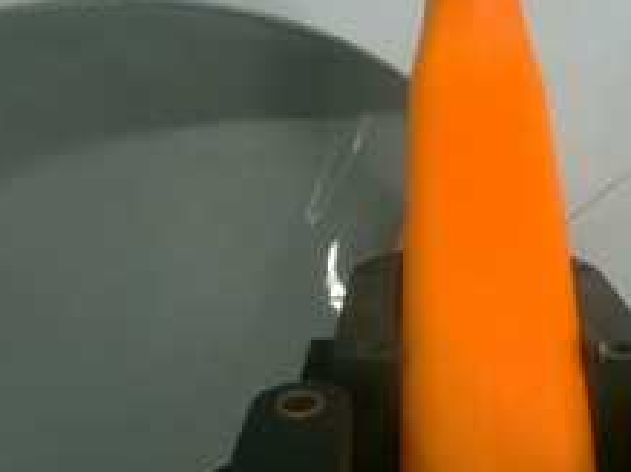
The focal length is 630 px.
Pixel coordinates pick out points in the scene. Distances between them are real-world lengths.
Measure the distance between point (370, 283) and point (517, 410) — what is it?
0.03m

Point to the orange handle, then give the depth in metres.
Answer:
(491,214), 0.087 metres

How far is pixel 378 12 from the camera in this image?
0.20 m

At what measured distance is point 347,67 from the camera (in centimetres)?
18.3

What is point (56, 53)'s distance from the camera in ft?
0.58

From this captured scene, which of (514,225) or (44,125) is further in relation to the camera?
(44,125)

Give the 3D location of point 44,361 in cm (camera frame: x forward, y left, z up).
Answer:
(15.9, 6.3, -3.0)

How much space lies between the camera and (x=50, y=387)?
155 millimetres

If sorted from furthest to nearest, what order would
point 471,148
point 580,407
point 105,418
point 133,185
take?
1. point 133,185
2. point 105,418
3. point 471,148
4. point 580,407

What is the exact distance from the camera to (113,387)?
0.501 ft

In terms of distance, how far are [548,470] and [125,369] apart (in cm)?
11.3

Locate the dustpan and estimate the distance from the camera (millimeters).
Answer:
[64,300], 166 millimeters

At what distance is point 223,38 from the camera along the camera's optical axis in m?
0.18

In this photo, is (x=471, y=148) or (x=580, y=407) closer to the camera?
(x=580, y=407)

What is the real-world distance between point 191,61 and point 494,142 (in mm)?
116

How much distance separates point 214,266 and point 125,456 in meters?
0.05

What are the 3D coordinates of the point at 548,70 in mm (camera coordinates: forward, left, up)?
(183, -71, 50)

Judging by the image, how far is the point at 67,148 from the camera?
0.19m

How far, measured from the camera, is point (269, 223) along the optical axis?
0.556 ft
